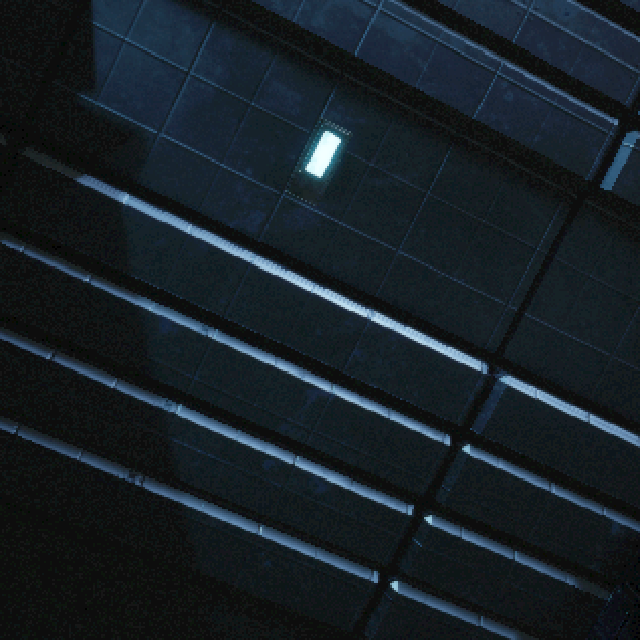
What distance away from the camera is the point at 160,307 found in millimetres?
7066

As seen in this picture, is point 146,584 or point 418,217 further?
point 146,584

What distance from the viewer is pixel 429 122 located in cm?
717

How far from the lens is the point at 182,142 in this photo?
675 centimetres

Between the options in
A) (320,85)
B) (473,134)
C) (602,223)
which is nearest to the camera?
(320,85)

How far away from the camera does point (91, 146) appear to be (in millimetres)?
6592

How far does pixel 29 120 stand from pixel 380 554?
254 inches

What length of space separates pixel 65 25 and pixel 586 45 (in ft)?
18.7

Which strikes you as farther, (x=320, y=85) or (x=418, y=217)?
(x=418, y=217)

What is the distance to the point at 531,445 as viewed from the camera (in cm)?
825

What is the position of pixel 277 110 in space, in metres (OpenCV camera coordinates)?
(-0.47, -2.33, 6.83)

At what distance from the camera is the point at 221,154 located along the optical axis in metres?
6.86

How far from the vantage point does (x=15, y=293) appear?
21.9ft

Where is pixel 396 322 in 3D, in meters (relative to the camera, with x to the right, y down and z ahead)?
(0.86, -0.03, 7.65)

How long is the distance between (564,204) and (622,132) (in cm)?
108

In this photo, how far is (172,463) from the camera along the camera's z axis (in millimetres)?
7527

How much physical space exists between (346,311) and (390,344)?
0.65m

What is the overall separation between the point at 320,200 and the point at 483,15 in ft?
8.80

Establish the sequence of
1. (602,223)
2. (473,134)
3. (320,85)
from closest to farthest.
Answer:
(320,85), (473,134), (602,223)

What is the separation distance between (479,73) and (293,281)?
3.06 m

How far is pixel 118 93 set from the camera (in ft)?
21.3

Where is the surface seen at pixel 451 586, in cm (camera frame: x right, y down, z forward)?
(152, 310, 858)

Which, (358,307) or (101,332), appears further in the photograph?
(358,307)
